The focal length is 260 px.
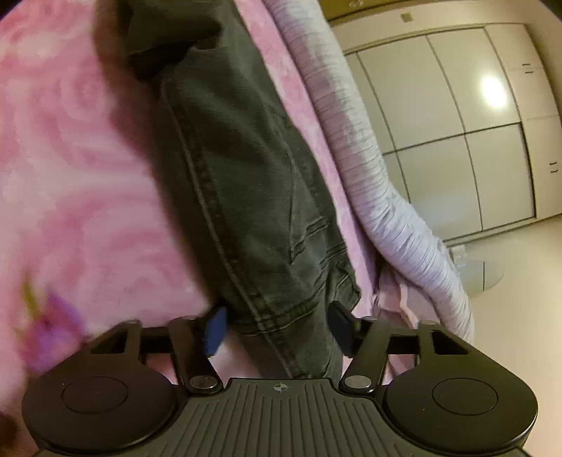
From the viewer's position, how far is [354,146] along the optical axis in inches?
21.34

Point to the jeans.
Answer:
[246, 193]

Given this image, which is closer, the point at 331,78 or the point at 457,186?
the point at 331,78

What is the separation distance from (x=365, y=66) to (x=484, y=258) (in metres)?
1.655

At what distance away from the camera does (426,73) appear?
1333 mm

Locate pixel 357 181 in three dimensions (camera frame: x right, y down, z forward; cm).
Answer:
(17.2, -14.1, 57.2)

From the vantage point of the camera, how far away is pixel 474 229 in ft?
5.406

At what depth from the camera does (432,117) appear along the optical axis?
1.459 meters

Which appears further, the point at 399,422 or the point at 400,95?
the point at 400,95

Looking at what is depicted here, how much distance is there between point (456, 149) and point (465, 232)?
2.135 ft

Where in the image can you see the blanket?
(88, 193)

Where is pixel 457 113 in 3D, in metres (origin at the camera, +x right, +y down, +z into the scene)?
(1.238, -0.910, 1.373)

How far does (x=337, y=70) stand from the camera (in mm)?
483

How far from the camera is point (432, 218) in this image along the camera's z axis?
5.775ft

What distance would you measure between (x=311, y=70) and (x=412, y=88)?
4.707 ft

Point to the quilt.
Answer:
(369, 169)

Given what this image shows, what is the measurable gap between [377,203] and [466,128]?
1.533 metres

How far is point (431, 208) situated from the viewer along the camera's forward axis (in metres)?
1.735

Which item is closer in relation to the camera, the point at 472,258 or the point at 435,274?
the point at 435,274

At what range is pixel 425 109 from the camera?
57.20 inches
